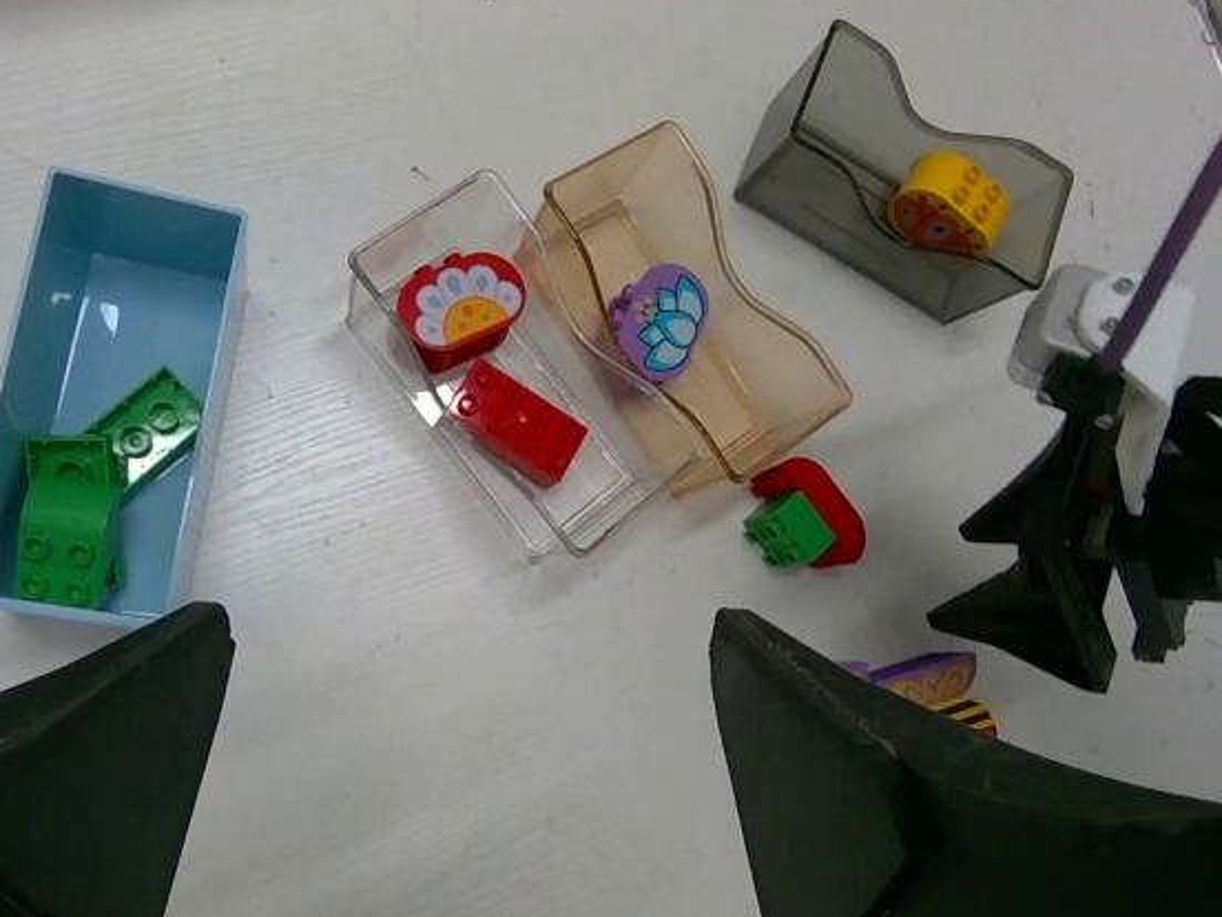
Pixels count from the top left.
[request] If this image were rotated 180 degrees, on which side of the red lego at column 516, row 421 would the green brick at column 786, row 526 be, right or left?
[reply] Left
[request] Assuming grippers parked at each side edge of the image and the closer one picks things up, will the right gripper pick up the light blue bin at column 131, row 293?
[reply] No
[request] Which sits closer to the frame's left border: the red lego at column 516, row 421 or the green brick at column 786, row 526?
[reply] The red lego
